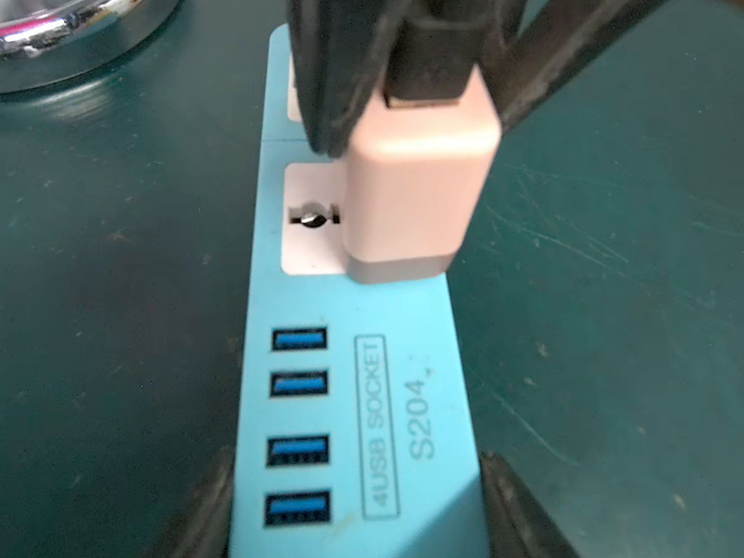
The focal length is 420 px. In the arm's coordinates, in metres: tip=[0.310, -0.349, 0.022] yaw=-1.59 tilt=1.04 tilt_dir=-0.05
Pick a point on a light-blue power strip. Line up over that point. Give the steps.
Light-blue power strip: pixel (351, 426)
Where the gripper would land: (362, 478)
Offset right in the picture ≈ -0.002 m
Offset up in the picture ≈ 0.007 m
Picture right, in the arm's axes = (cos(yaw), sin(yaw)) = (cos(-1.59), sin(-1.59)) = (-0.019, -1.000)
Picture up, in the arm's axes = (-sin(yaw), cos(yaw)) = (1.000, -0.019)
Move = offset right × picture right + offset up × picture up = -0.002 × (-0.019, -1.000) + 0.007 × (1.000, -0.019) = (0.007, 0.002) m
New position = tip + move = (0.310, -0.349) + (0.007, 0.002) = (0.317, -0.347) m
Distance to move = √(0.007² + 0.002²) = 0.007 m
Lined up to begin with (within 0.02 m)? 0.007 < 0.02, so yes
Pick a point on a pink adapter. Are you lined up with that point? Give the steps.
Pink adapter: pixel (416, 185)
Where the gripper would land: (362, 478)
Offset right in the picture ≈ 0.008 m
Offset up in the picture ≈ 0.039 m
Picture right, in the arm's axes = (cos(yaw), sin(yaw)) = (cos(-1.59), sin(-1.59)) = (-0.019, -1.000)
Picture up, in the arm's axes = (-sin(yaw), cos(yaw)) = (1.000, -0.019)
Move = offset right × picture right + offset up × picture up = 0.008 × (-0.019, -1.000) + 0.039 × (1.000, -0.019) = (0.039, -0.009) m
New position = tip + move = (0.310, -0.349) + (0.039, -0.009) = (0.349, -0.358) m
Distance to move = √(0.039² + (-0.009)²) = 0.040 m
Lined up (within 0.02 m)? 0.040 ≥ 0.02, so no
